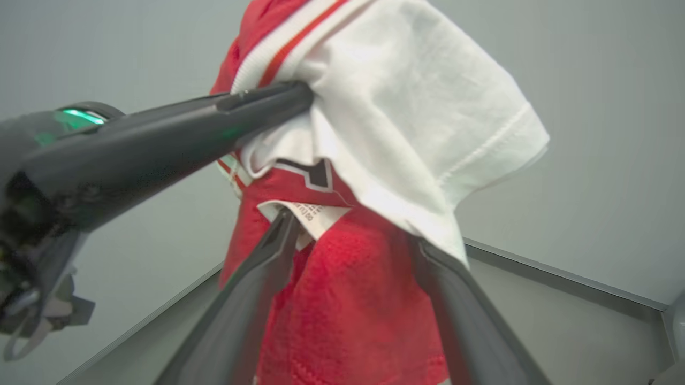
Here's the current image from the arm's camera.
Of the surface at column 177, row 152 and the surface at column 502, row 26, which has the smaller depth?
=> surface at column 177, row 152
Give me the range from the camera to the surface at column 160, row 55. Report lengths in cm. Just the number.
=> 45.6
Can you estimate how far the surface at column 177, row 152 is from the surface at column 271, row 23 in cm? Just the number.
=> 5.5
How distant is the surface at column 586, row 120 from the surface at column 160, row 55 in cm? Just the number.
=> 75.9
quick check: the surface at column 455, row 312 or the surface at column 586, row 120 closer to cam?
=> surface at column 455, row 312
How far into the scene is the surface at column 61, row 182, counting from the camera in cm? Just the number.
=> 6.9
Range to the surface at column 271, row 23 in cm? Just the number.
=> 9.2
